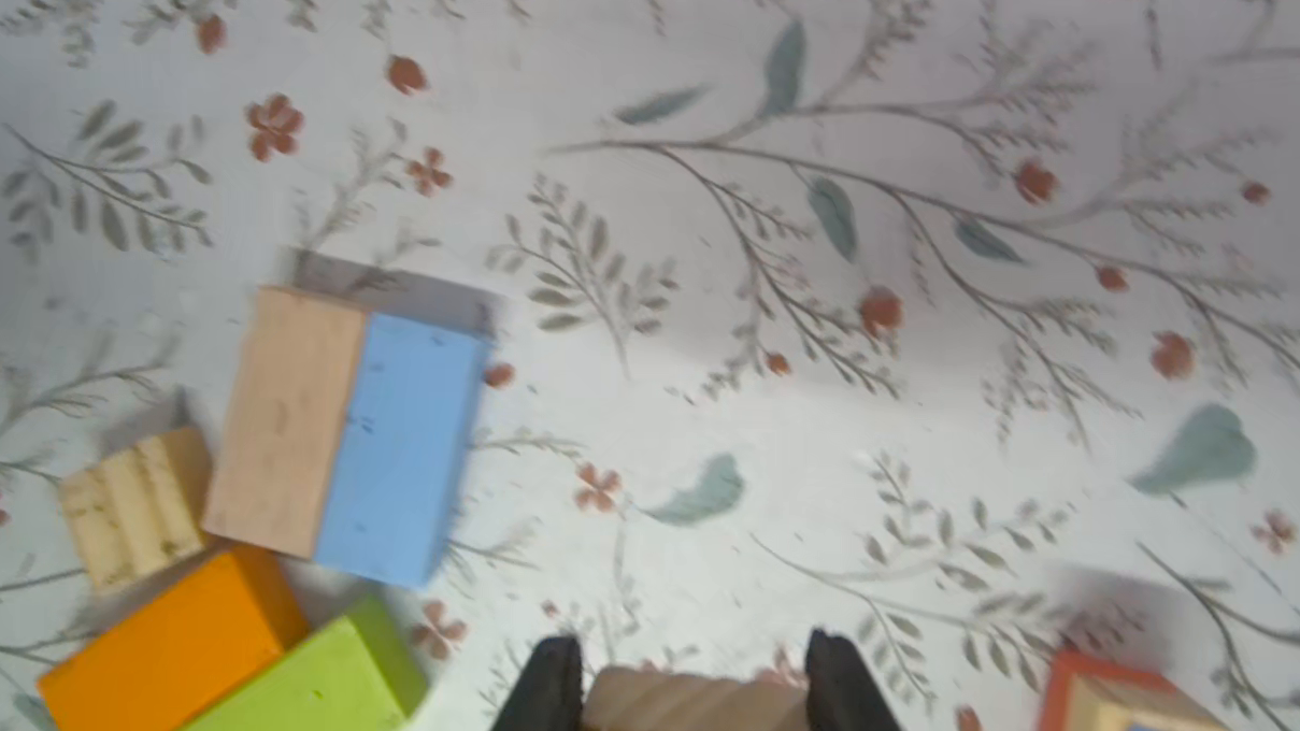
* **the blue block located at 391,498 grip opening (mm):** 31
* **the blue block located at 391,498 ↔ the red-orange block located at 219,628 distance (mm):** 53
